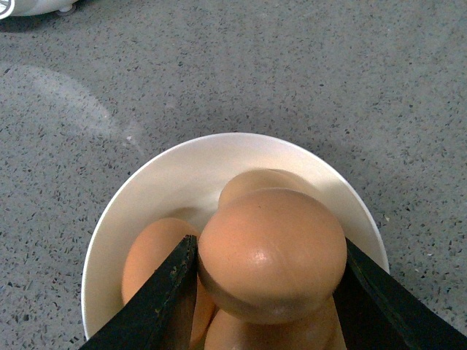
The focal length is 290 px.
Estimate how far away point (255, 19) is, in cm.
24.6
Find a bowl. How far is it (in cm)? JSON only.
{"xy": [180, 182], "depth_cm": 14.6}
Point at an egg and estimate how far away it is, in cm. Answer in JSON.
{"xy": [273, 248], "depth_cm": 7.4}
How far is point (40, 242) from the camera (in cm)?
17.1
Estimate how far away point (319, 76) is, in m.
0.213
